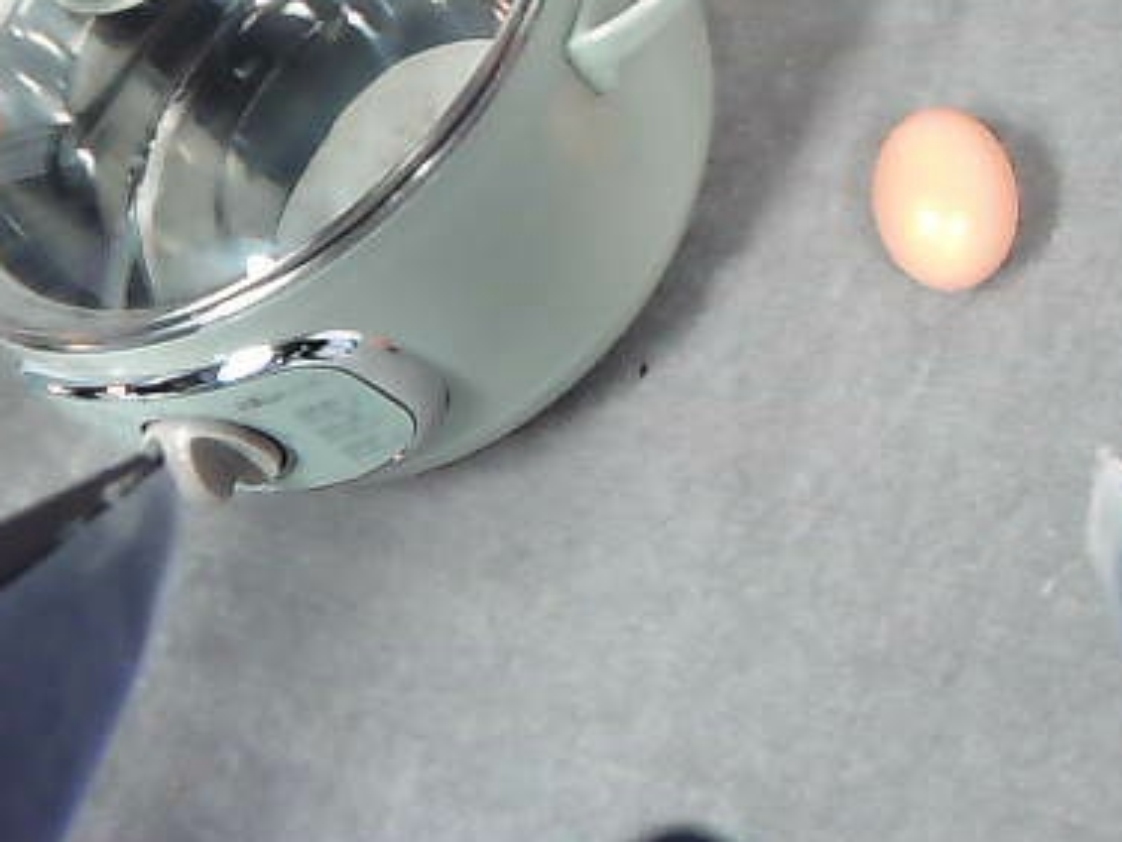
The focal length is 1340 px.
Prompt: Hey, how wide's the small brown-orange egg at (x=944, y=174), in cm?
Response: Somewhere near 4.2 cm.

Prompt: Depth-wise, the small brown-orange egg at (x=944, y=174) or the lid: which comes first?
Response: The small brown-orange egg, I think.

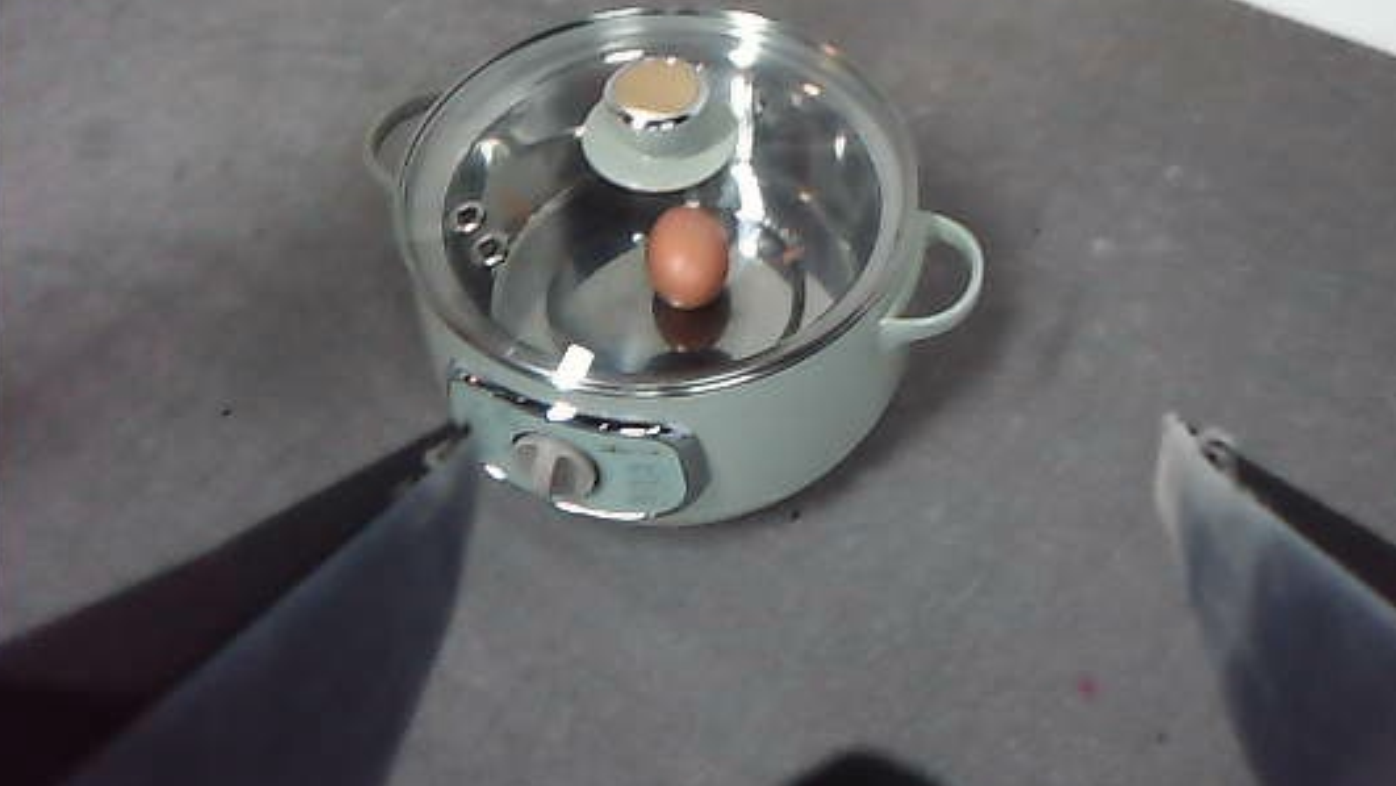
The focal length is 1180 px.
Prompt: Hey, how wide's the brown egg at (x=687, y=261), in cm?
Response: Somewhere near 3.9 cm.

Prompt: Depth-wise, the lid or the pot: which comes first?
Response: The pot, I think.

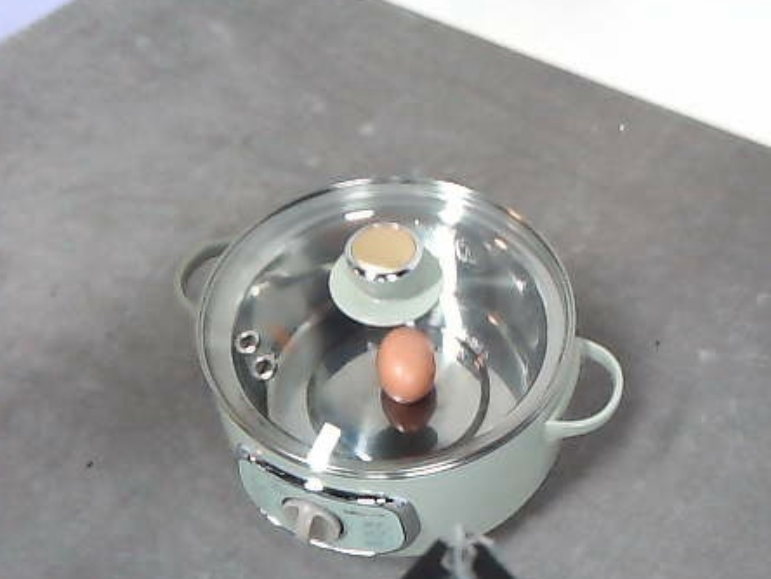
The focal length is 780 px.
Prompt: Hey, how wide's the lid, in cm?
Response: Somewhere near 23.6 cm.

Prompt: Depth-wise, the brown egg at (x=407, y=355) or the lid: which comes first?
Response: The lid, I think.

